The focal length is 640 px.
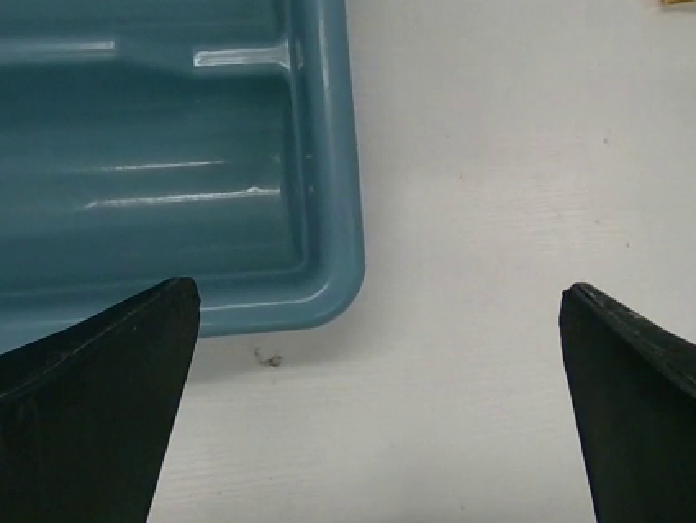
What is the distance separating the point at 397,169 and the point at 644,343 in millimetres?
294

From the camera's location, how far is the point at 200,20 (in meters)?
0.366

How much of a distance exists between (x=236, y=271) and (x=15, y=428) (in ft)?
0.817

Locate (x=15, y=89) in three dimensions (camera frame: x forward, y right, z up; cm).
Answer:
(31.9, -16.2, 8.4)

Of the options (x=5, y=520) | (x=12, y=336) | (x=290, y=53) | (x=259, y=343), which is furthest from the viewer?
(x=259, y=343)

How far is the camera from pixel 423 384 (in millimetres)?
386

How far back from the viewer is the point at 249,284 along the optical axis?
30.3 centimetres

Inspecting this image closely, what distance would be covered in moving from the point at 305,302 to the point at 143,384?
0.165 metres

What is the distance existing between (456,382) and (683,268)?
168 mm

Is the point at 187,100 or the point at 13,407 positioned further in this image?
the point at 187,100

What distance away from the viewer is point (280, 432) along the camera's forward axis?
0.379m

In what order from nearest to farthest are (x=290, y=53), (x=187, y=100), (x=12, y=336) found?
(x=12, y=336) → (x=290, y=53) → (x=187, y=100)

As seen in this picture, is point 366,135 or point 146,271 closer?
point 146,271

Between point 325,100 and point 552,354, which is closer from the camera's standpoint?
point 325,100

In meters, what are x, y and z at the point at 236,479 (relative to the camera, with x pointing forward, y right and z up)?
(0.376, -0.062, -0.123)

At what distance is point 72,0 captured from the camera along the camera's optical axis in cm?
36.2

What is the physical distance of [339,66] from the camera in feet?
0.950

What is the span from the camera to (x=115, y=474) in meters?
0.114

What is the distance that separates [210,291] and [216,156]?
102mm

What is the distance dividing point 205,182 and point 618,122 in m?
0.261

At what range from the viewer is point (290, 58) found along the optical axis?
0.323 meters

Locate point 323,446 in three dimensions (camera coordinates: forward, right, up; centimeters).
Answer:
(38.1, -1.3, -10.7)

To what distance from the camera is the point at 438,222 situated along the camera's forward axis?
38.8 cm
